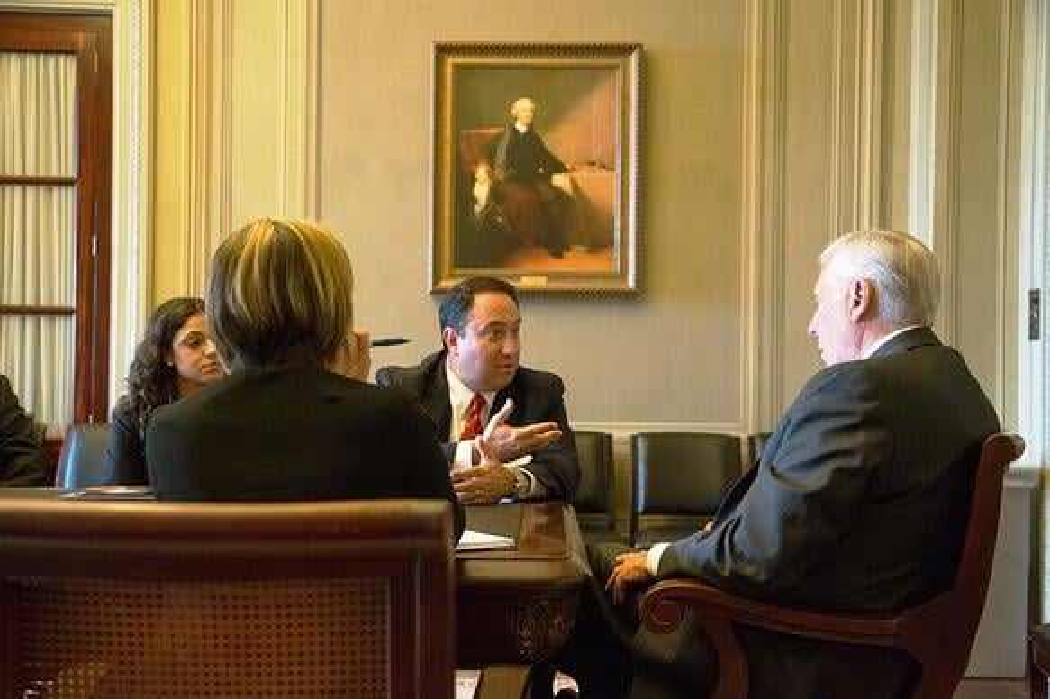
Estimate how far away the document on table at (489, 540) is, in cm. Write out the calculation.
Edge pixels: (458, 541), (515, 541)
Physical span ≈ 10.5 cm
Apparent span = 515 - 458 = 57 px
Focal length ≈ 1020 px
Distance = focal length * physical span / apparent span = 1020 * 10.5 / 57 = 187.9 cm
